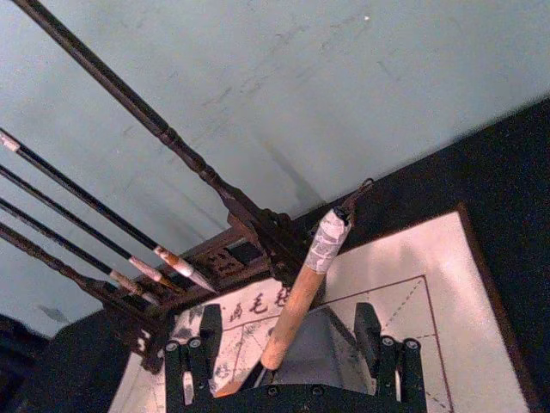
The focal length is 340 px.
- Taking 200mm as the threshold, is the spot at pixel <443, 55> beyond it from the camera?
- Yep.
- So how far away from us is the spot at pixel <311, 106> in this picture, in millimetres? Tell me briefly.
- Measured from the camera, the spot at pixel <311, 106> is 348mm away.
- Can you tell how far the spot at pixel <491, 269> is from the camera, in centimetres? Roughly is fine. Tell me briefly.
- In camera coordinates, the spot at pixel <491, 269> has a depth of 24cm.
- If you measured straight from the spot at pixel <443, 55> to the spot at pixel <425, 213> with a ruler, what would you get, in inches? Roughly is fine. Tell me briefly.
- The distance from the spot at pixel <443, 55> to the spot at pixel <425, 213> is 6in.
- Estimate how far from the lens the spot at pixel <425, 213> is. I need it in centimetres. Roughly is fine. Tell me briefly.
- The distance from the camera to the spot at pixel <425, 213> is 31cm.
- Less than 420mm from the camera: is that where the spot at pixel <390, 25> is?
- Yep.
